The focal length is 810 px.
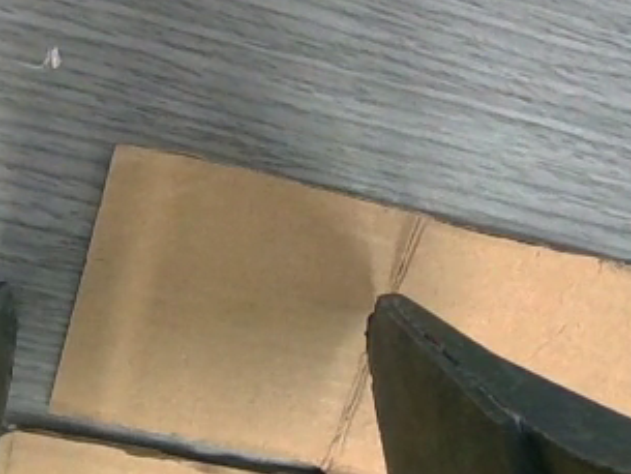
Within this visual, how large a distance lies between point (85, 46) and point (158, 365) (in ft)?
0.204

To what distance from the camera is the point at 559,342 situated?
0.577 ft

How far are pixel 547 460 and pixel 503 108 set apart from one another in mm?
91

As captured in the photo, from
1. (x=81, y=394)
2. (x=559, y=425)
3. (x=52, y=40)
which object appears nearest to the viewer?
(x=559, y=425)

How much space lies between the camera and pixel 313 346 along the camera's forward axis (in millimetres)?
163

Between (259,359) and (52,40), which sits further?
(259,359)

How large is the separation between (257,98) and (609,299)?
85 mm

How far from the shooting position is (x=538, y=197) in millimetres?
165

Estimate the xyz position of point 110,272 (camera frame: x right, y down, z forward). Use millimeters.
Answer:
(-38, 7, 148)

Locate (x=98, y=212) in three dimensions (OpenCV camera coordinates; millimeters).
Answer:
(-40, -4, 144)

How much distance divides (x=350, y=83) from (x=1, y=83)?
6.2 cm

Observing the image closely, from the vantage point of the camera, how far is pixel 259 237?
0.153 m

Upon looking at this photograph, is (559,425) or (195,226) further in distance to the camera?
(195,226)

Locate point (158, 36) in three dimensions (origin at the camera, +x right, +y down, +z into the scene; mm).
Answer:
(-27, -35, 137)

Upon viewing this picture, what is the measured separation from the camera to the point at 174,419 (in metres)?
0.160

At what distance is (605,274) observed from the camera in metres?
0.174

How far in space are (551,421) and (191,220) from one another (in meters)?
0.079

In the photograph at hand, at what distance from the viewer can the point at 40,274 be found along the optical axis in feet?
0.474

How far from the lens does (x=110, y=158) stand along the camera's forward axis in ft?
0.463

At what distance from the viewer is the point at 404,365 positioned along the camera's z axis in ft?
0.416

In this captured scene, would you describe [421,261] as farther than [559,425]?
Yes

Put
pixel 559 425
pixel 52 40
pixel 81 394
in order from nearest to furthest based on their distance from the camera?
1. pixel 559 425
2. pixel 52 40
3. pixel 81 394

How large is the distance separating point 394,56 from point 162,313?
6.4 centimetres
